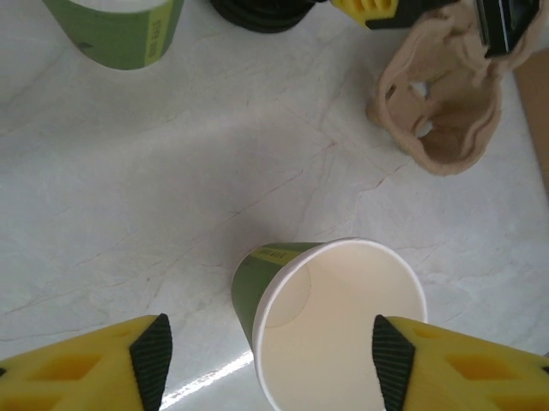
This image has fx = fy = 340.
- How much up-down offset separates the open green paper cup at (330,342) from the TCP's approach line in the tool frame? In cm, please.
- down: 9.9 centimeters
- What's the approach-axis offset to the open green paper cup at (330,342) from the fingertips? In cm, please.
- about 8.6 centimeters
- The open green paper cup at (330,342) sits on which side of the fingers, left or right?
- right
